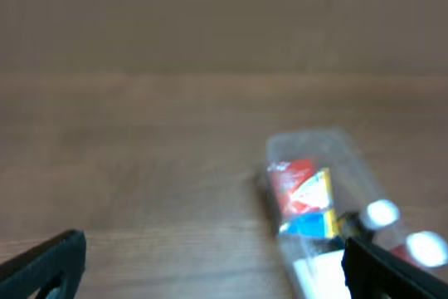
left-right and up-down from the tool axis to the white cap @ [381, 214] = right: 20.8 cm / down: 14.5 cm
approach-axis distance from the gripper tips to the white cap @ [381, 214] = 19.3 cm
